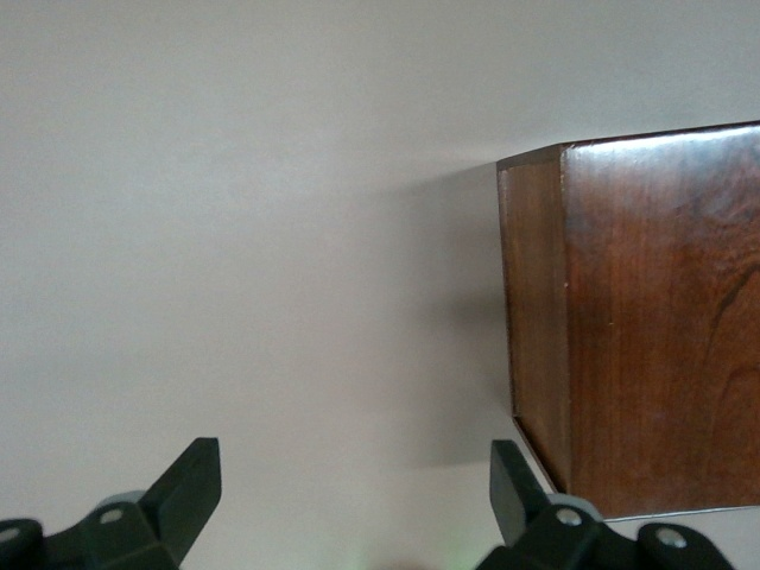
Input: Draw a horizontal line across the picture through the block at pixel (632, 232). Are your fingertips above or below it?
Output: Below.
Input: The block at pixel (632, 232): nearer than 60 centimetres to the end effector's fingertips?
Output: Yes.
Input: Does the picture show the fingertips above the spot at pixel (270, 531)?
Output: Yes.
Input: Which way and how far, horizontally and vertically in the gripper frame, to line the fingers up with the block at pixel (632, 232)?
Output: Right: 21.2 centimetres, up: 9.1 centimetres.
